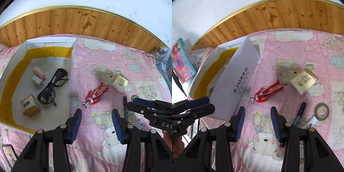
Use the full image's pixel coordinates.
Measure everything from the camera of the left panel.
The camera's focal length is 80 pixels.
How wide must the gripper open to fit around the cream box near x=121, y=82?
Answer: About 0.055 m.
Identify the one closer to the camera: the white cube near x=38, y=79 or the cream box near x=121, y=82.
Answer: The white cube.
